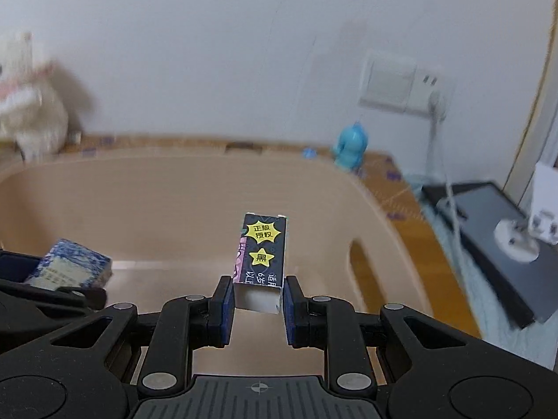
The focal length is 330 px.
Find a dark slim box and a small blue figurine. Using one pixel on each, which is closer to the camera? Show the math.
Dark slim box: at (263, 259), depth ≈ 14.1 cm
Small blue figurine: at (352, 146), depth ≈ 46.8 cm
Comparison: 14.1 < 46.8
Answer: dark slim box
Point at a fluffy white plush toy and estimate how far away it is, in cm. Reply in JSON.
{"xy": [25, 97], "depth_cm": 38.8}
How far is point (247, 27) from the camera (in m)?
0.45
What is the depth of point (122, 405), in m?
0.05
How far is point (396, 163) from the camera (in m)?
0.58
